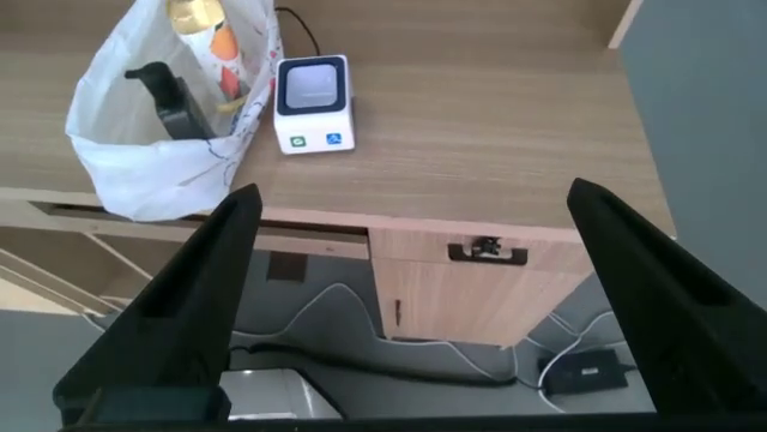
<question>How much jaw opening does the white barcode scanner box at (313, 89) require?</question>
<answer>It's about 9.5 cm across.</answer>
